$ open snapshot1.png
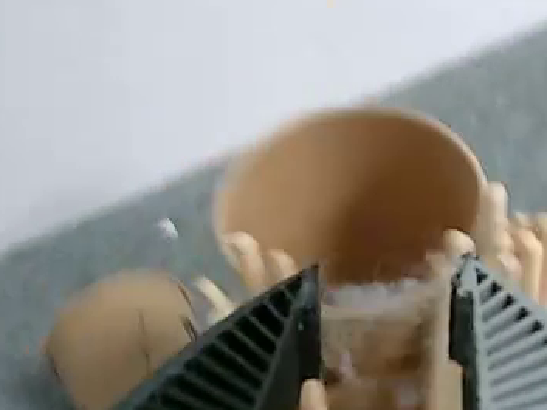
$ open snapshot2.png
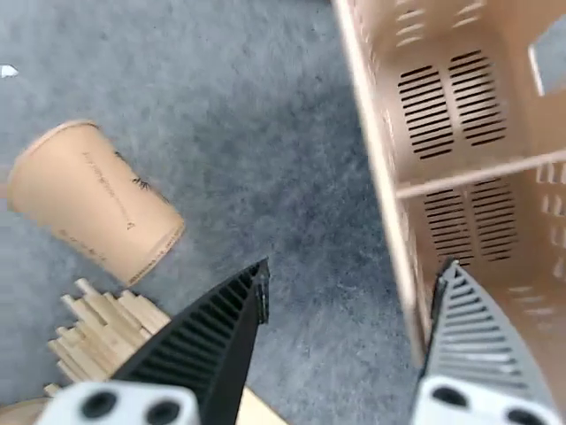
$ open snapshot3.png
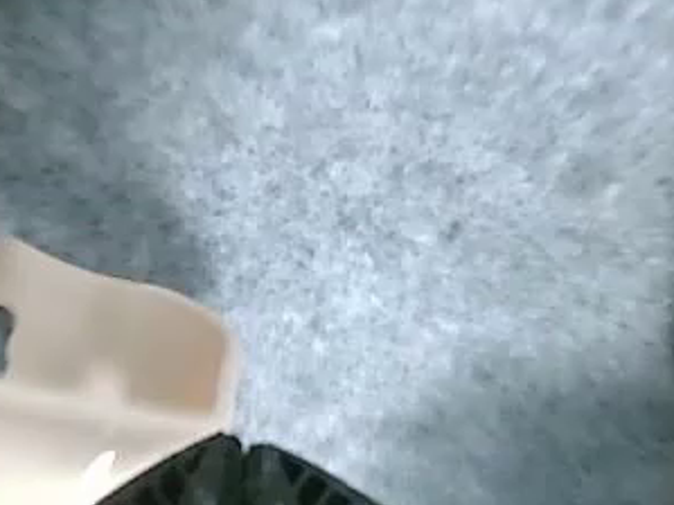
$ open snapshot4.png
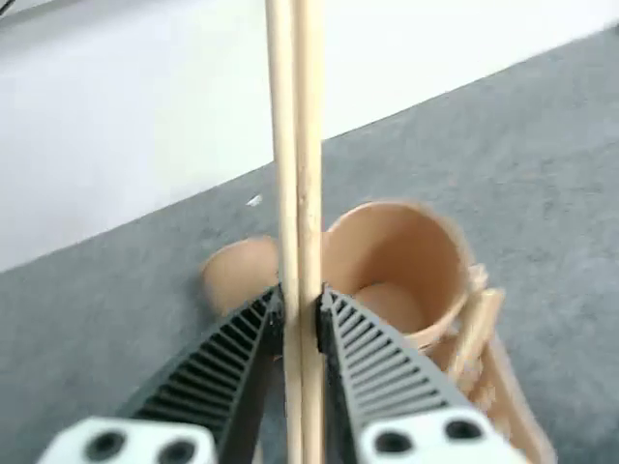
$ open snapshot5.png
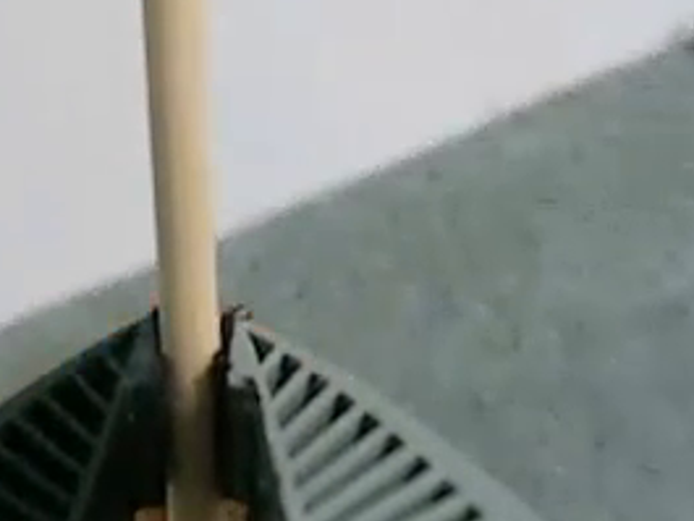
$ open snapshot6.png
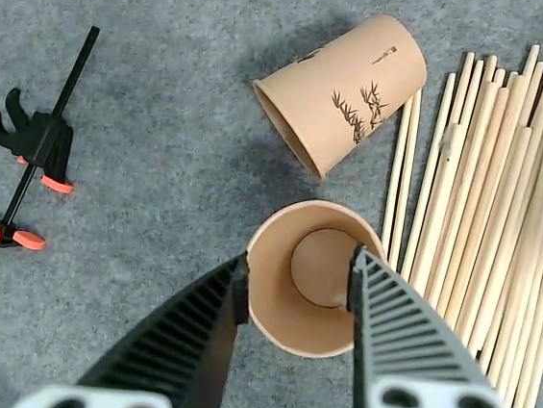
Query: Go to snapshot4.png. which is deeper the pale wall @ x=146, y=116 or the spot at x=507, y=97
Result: The spot at x=507, y=97 sits farther back.
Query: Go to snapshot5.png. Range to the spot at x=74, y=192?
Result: Maybe 0.529m.
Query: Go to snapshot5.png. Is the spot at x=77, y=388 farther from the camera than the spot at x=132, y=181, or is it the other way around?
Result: The spot at x=132, y=181 is farther.
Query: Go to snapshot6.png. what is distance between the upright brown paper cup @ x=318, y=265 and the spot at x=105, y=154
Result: Around 0.187m, point to point.
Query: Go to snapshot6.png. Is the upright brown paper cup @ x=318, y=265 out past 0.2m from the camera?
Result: yep
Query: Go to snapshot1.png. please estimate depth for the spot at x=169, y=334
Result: Depth: 0.325m.
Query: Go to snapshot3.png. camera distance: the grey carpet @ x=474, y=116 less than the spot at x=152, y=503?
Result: nope
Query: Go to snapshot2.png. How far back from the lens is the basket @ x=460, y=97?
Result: It's about 0.232m away.
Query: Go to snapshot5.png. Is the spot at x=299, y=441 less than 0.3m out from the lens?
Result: yep
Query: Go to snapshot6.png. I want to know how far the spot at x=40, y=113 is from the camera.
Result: I'd say 0.343m.
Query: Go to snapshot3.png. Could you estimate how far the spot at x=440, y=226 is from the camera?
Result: Roughly 0.194m.
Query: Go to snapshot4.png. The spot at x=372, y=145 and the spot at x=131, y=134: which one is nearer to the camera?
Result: It's the spot at x=131, y=134.
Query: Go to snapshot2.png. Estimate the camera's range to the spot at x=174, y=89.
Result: That's 0.275m.
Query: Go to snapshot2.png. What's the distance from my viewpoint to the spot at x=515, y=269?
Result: About 0.226m from the camera.
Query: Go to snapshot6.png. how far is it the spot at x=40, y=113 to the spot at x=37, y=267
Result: Looks like 0.122m.
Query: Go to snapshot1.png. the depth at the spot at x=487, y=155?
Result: Somewhere near 0.447m.
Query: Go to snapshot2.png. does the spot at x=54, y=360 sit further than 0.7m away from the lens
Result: nope
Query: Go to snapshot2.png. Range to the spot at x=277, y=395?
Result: It's about 0.273m away.
